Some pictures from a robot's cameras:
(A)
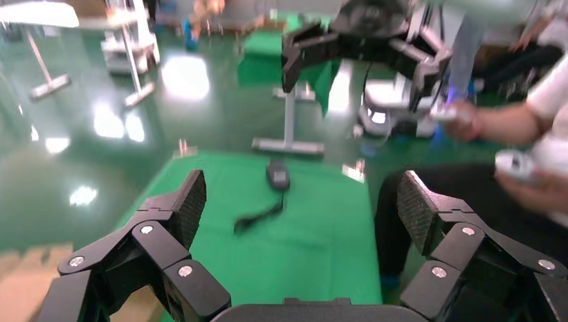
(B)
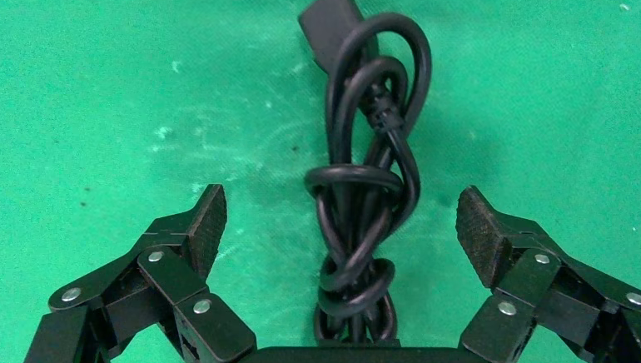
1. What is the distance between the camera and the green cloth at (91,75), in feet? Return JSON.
{"value_ft": 0.5}
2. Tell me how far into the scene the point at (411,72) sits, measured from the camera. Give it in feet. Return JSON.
{"value_ft": 0.5}
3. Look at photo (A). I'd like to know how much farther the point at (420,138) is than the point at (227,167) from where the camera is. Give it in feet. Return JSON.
{"value_ft": 4.9}
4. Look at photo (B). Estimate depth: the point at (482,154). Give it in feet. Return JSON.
{"value_ft": 0.6}
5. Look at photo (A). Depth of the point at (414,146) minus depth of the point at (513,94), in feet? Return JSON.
{"value_ft": -2.7}
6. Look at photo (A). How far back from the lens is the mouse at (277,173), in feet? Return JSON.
{"value_ft": 2.6}
